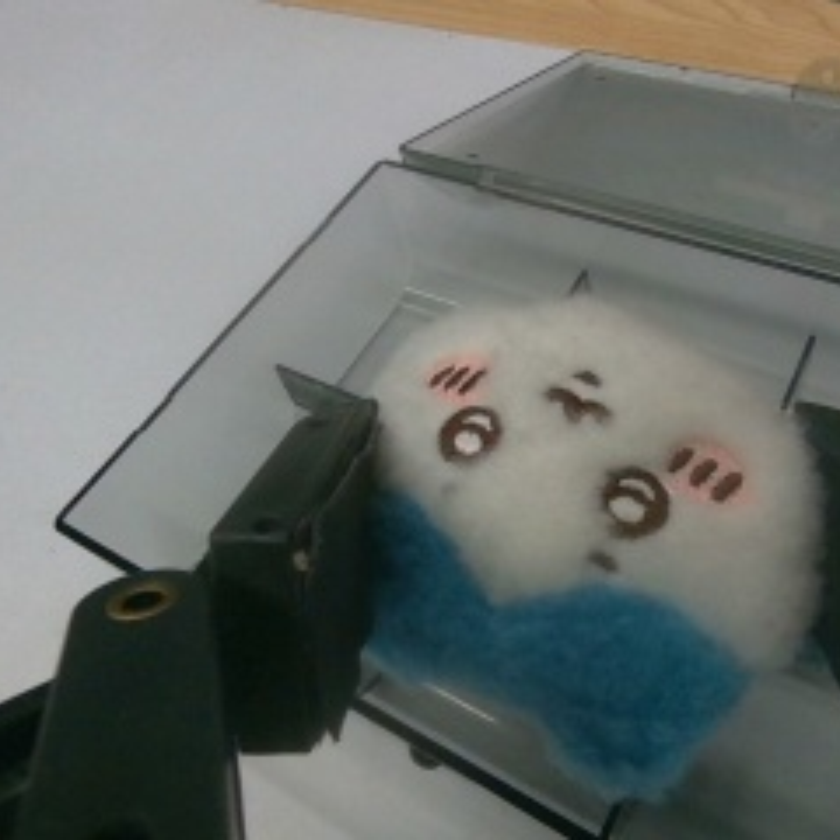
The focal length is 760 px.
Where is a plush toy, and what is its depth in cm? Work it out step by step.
Pixel: (596, 516)
Opposite edges: (383, 417), (792, 655)
Apparent size = sqrt((792 - 383)^2 + (655 - 417)^2) = 473 px
Real size: about 4.9 cm
Depth = focal length * real size / apparent size = 760 * 4.9 / 473 = 7.9 cm
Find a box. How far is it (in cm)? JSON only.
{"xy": [768, 253], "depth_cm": 17.3}
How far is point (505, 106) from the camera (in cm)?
28.8
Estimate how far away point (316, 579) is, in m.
0.07
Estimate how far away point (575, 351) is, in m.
0.08
